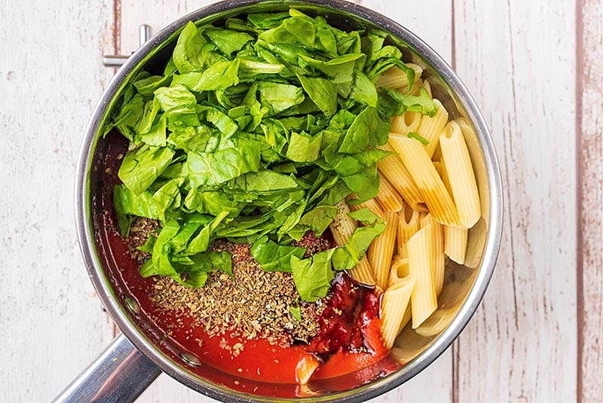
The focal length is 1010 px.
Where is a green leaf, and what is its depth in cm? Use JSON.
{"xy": [221, 165], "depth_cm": 43.8}
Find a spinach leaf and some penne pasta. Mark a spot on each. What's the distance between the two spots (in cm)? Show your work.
Spinach leaf: pixel (144, 166), depth: about 45.0 cm
Penne pasta: pixel (460, 175), depth: about 46.0 cm
Difference in the image plane: about 14.2 cm
Depth difference = 46.0 - 45.0 = 1.0 cm
Straight-line distance = sqrt(difference in the image plane^2 + depth difference^2) = sqrt(14.2^2 + 1.0^2) = 14.2 cm
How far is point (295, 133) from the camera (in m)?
0.438
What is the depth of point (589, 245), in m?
0.529
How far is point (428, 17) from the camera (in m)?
0.520
